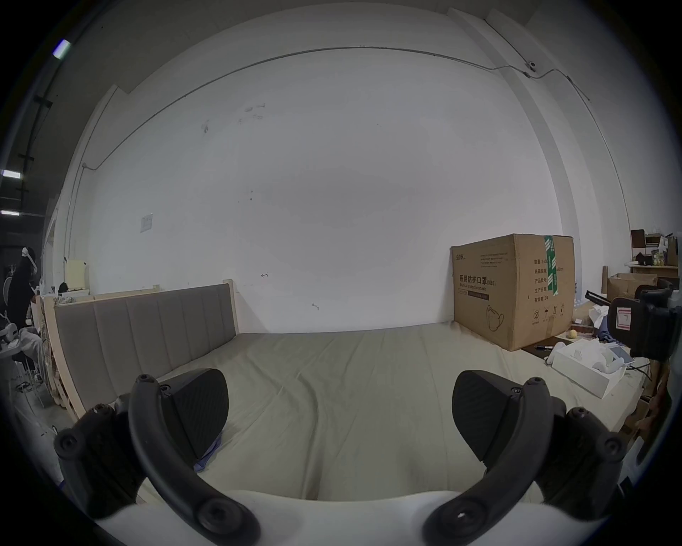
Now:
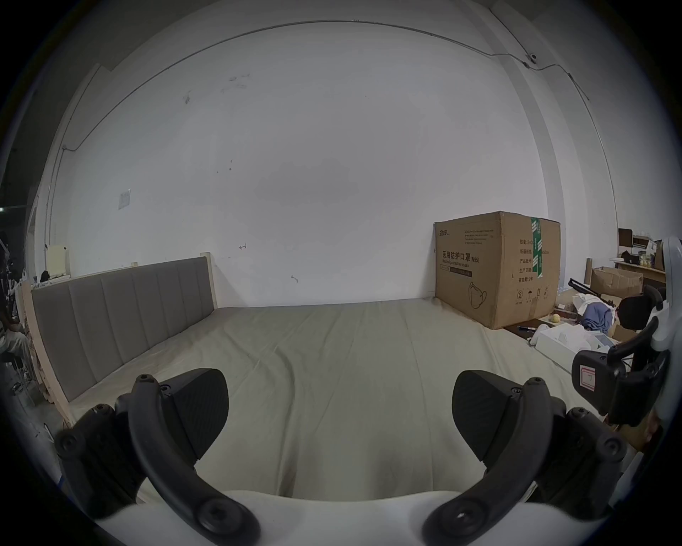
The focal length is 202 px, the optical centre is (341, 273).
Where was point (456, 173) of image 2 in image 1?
[469, 196]
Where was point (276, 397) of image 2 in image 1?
[300, 421]
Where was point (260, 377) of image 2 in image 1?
[284, 402]
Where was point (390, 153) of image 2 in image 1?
[404, 180]
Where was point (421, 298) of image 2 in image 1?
[440, 323]
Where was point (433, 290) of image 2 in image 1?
[452, 315]
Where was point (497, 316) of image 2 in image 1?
[515, 337]
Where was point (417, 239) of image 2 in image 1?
[434, 264]
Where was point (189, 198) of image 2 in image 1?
[211, 226]
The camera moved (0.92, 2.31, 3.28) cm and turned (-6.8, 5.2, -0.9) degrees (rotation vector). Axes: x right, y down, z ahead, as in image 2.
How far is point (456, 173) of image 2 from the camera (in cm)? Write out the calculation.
Match in image 1: (469, 196)
Lens distortion: too large to triangulate
Depth by eye ≈ 117.5 cm
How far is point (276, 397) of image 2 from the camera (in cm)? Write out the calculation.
Match in image 1: (300, 421)
Lens distortion: too large to triangulate
Depth by eye ≈ 42.6 cm
